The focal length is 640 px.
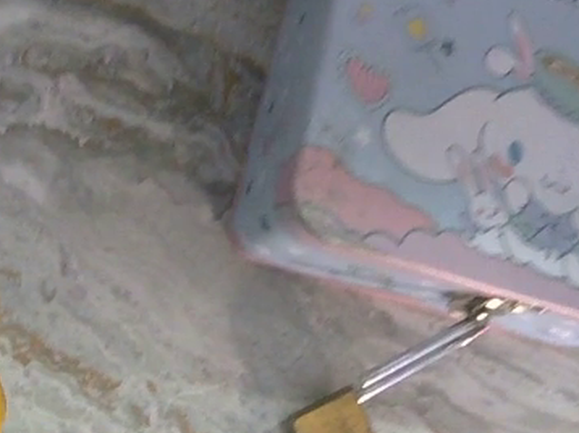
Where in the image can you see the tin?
(494, 123)

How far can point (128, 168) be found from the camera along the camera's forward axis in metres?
0.23

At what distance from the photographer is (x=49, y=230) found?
219mm

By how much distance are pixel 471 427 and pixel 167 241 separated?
0.14m

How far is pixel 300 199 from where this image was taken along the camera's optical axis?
0.566 ft

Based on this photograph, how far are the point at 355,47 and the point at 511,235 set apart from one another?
0.248ft

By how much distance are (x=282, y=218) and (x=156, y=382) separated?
83 millimetres

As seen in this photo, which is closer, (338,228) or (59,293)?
(338,228)

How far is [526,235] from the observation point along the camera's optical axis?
0.20m

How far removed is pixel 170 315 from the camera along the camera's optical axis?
9.02 inches

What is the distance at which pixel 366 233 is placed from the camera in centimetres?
17.8

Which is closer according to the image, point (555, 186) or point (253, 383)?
point (555, 186)

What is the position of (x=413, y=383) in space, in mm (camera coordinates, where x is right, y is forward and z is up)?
(49, 259, -66)

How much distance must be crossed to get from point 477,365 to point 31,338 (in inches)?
6.87

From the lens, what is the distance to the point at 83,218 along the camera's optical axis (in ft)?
0.73

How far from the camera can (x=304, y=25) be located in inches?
8.52

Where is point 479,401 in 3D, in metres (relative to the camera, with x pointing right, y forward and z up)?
(0.079, 0.268, -0.076)

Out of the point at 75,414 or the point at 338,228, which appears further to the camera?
the point at 75,414
